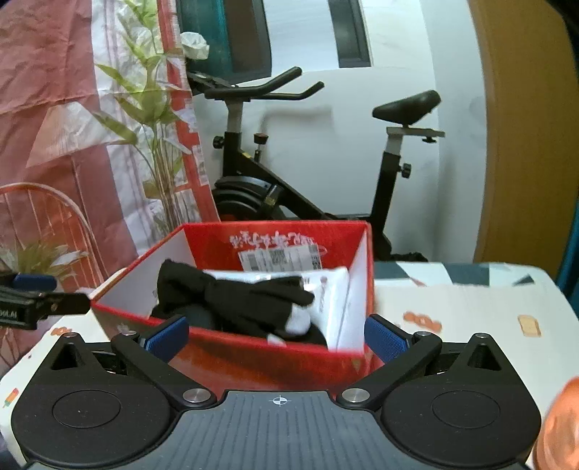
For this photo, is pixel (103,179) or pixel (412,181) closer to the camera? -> pixel (103,179)
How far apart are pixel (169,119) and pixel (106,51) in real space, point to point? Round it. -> 31 cm
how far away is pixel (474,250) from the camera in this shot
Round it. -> 61 cm
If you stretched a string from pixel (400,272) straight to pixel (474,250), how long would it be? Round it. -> 36 cm
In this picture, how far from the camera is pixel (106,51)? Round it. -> 44 cm
